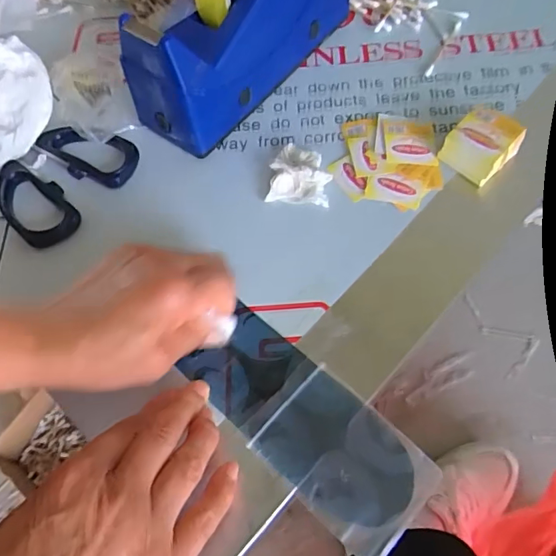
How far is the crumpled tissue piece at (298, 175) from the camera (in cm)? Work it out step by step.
Edges: (270, 168), (332, 176)
Actual size ≈ 4.7 cm
Apparent size = √((332 − 270)² + (176 − 168)²) = 63 px
Focal length ≈ 500 px
Depth = focal length × actual size / apparent size = 500 × 4.7 / 63 = 37.3 cm
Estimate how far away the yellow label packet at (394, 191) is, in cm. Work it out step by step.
Edges: (366, 182), (422, 199)
Actual size ≈ 4.3 cm
Apparent size = √((422 − 366)² + (199 − 182)²) = 59 px
Depth = focal length × actual size / apparent size = 500 × 4.3 / 59 = 36.4 cm
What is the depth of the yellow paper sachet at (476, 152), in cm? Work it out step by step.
Edges: (507, 115), (462, 176)
Actual size ≈ 5.6 cm
Apparent size = √((507 − 462)² + (176 − 115)²) = 76 px
Depth = focal length × actual size / apparent size = 500 × 5.6 / 76 = 36.8 cm
